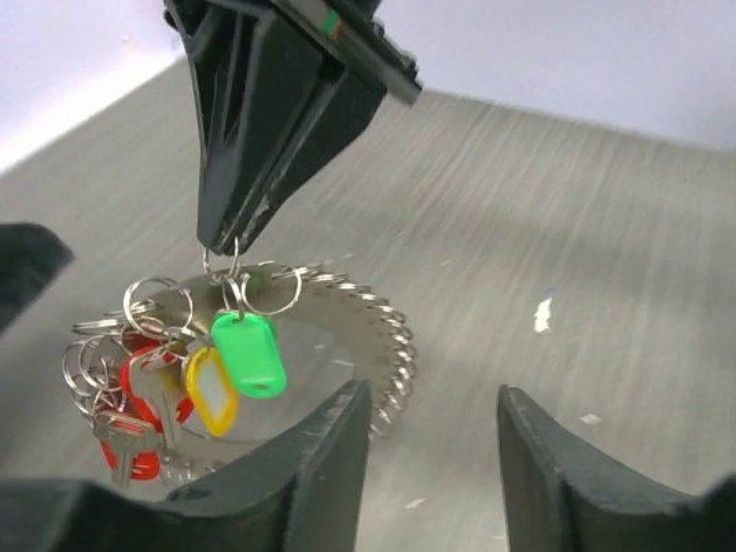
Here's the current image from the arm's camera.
The physical width of the green-headed key comes out to 2.1 centimeters.
Seen from the camera, the green-headed key lies at a depth of 20.3 centimeters.
